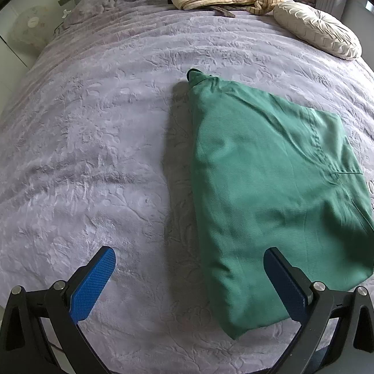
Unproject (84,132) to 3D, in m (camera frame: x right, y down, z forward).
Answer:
(-0.187, -0.102, 0.276)

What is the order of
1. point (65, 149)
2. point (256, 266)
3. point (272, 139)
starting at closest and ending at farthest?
point (256, 266) → point (272, 139) → point (65, 149)

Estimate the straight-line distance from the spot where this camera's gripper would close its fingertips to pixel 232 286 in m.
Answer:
0.07

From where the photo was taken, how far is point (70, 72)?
1.197ft

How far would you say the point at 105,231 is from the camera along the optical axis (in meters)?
0.22

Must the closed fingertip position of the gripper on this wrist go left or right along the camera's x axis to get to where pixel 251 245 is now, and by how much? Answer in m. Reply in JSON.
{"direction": "right", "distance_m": 0.062}

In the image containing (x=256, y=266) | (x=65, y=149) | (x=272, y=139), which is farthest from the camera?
(x=65, y=149)

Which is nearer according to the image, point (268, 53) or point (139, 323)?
point (139, 323)

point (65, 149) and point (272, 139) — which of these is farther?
point (65, 149)

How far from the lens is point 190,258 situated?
201mm

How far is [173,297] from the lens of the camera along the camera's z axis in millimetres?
185

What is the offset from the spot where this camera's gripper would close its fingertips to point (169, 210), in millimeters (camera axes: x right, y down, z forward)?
(-22, -13, 93)

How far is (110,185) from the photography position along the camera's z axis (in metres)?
0.24

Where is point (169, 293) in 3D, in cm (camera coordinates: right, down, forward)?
(-2.1, 12.9, 18.7)

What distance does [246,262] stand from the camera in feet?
0.49

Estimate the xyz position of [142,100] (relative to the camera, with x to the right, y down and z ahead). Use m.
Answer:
(-0.080, -0.157, 0.285)

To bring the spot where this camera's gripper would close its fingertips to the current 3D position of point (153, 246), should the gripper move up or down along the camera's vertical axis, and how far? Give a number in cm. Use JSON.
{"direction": "down", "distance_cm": 3.2}

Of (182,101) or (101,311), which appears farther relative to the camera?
(182,101)

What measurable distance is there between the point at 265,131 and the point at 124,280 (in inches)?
10.23

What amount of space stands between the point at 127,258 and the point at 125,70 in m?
0.38

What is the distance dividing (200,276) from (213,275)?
0.05 meters

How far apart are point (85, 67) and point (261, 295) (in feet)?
2.03

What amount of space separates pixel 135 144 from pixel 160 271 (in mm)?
184

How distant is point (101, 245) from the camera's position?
0.21 meters

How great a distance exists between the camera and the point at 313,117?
204 millimetres

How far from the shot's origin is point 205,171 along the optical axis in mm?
194

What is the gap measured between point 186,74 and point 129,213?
266mm
